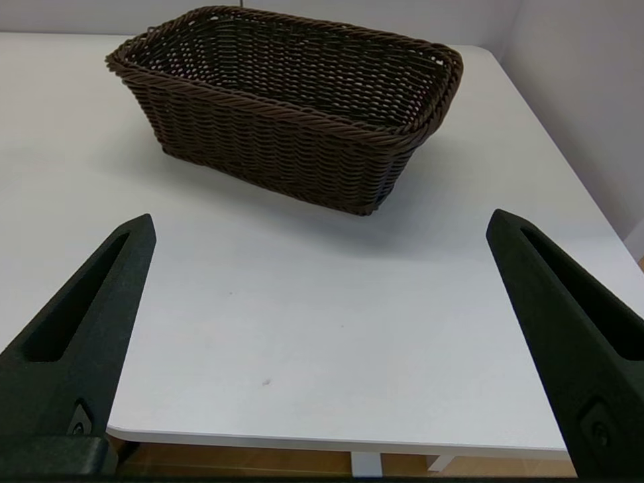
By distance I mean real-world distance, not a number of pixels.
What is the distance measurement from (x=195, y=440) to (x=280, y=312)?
0.102 meters

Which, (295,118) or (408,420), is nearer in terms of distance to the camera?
(408,420)

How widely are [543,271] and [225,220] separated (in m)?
0.308

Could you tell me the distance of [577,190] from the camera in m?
0.447

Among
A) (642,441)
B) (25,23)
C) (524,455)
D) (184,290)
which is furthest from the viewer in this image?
(25,23)

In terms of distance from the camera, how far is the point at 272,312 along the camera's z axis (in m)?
0.310

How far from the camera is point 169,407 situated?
9.98 inches

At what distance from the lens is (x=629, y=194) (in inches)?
16.98

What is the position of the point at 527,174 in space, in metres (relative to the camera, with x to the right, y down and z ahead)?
(0.207, -0.068, 0.460)

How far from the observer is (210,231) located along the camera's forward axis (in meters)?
0.366

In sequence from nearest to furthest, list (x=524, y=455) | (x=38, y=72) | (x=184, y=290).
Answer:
1. (x=524, y=455)
2. (x=184, y=290)
3. (x=38, y=72)

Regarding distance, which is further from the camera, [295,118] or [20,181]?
[20,181]

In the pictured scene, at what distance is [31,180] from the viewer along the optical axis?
0.398 meters

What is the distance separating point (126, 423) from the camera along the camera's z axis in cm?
24.3

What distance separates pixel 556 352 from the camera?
0.096 m

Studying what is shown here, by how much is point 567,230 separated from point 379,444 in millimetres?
266

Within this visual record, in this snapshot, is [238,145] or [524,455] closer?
[524,455]

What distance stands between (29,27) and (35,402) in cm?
81.6

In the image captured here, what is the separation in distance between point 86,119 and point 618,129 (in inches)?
22.35

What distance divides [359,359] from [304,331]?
0.042m

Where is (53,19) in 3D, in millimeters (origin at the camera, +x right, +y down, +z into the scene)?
(-426, -352, 646)

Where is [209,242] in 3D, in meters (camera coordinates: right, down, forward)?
(-0.095, 0.001, 0.357)

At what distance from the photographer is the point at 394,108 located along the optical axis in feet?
1.575
